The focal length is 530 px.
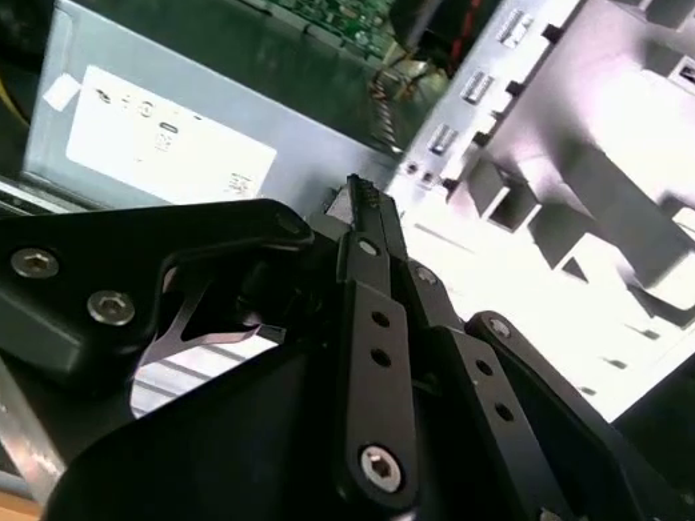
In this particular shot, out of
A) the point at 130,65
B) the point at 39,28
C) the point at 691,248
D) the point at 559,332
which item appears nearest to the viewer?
the point at 130,65

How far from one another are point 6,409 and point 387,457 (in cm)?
5.4

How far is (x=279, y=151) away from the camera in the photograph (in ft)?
0.70

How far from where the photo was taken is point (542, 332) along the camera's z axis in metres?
0.47

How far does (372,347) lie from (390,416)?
0.01 meters

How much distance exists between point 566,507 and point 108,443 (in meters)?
0.06

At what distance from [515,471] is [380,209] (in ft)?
0.29

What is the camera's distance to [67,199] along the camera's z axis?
221mm

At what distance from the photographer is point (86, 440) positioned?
6.9 cm

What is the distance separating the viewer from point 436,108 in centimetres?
19.0

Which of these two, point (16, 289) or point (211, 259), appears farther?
point (211, 259)

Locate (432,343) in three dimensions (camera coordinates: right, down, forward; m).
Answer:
(0.017, 0.016, 0.105)

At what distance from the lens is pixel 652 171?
37.7 cm

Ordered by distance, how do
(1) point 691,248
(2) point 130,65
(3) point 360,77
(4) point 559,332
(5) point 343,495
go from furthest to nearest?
1. (4) point 559,332
2. (3) point 360,77
3. (1) point 691,248
4. (2) point 130,65
5. (5) point 343,495

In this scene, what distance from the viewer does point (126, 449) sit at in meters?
0.06

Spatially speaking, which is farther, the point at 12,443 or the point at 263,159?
the point at 263,159

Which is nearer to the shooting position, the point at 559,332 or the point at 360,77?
the point at 360,77

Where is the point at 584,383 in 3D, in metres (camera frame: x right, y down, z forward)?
(0.220, 0.114, 0.502)

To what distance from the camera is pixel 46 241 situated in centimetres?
7.9

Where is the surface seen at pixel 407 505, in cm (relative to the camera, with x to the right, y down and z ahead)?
(0.7, 2.9, 6.4)

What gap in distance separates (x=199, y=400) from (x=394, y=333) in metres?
0.04

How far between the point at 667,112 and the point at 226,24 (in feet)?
0.95

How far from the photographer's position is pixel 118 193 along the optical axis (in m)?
0.22
